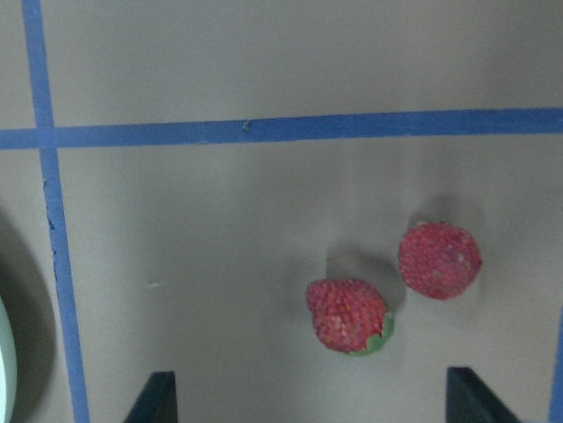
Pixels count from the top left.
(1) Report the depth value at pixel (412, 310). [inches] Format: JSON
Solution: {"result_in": 7.8}
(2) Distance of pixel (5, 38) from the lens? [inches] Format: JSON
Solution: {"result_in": 8.3}
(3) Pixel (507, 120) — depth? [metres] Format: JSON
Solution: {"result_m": 0.178}
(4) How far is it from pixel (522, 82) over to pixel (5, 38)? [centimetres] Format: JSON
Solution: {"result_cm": 23.0}
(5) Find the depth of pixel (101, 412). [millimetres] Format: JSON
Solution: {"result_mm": 235}
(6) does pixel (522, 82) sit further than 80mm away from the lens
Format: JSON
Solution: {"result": true}
